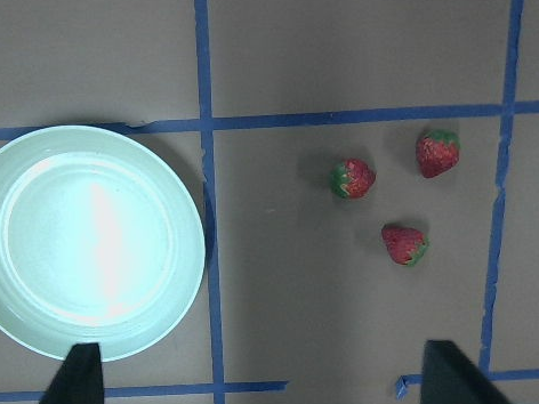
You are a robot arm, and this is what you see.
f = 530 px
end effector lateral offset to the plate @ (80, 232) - 0.135 m left
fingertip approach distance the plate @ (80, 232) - 0.279 m
